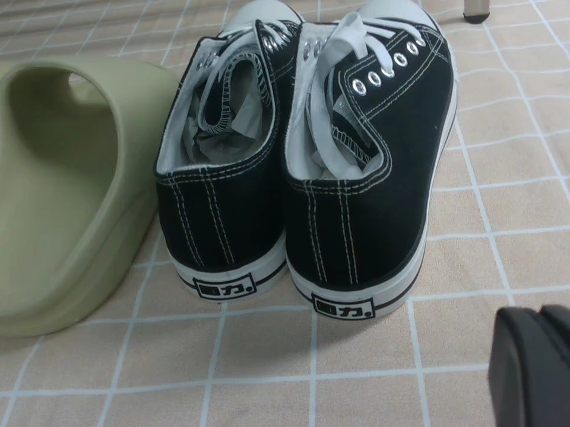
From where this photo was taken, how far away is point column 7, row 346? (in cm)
30.0 cm
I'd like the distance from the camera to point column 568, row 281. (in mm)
260 mm
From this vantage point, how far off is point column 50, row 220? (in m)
0.344 m
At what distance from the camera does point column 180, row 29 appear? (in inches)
22.0 in
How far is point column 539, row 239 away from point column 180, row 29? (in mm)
419 mm
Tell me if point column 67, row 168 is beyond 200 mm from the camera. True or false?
True
